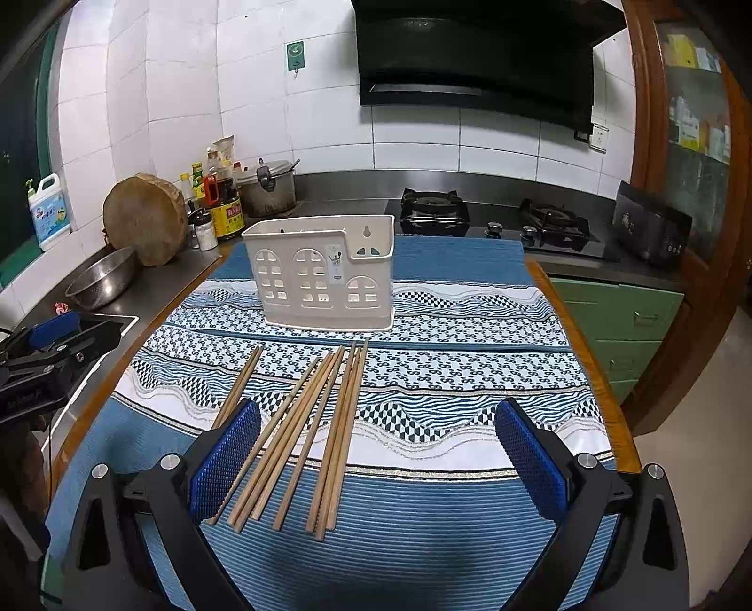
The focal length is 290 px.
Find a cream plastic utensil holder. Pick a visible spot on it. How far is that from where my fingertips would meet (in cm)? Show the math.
Where the fingertips would meet: pixel (377, 399), depth ≈ 12.9 cm
Cream plastic utensil holder: pixel (322, 272), depth ≈ 34.7 cm
Ahead = object depth - fingertip depth = 34.7 - 12.9 = 21.8 cm
Right of the fingertips ≈ -6.5 cm
Down from the fingertips ≈ -9.4 cm
Distance = sqrt(ahead^2 + right^2 + down^2) = sqrt(21.8^2 + (-6.5)^2 + (-9.4)^2) = 24.6 cm
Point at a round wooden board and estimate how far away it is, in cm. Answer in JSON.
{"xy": [144, 208], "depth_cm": 59.0}
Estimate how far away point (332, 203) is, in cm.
104.4
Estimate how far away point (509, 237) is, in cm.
72.0
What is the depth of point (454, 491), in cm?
21.8
